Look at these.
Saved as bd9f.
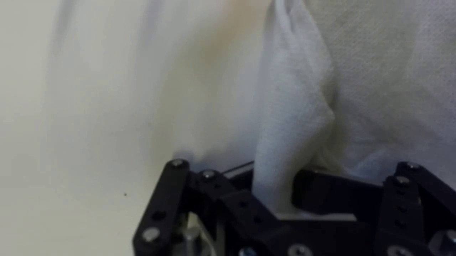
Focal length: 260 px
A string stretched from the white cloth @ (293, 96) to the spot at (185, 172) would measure 2.5 in.
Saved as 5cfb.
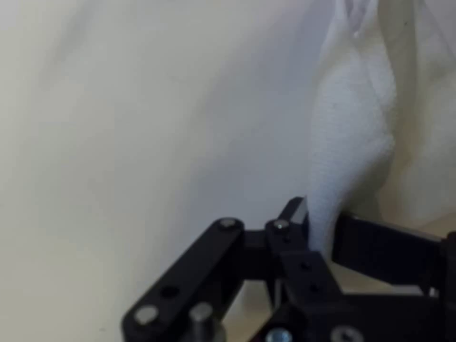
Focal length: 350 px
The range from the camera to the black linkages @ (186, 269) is 4.1 in.
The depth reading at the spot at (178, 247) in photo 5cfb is 8.4 in.
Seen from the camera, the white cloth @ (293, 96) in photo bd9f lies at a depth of 5.0 in.
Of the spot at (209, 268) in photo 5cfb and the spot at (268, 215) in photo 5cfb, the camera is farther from the spot at (268, 215) in photo 5cfb.
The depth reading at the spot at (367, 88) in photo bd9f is 5.2 in.
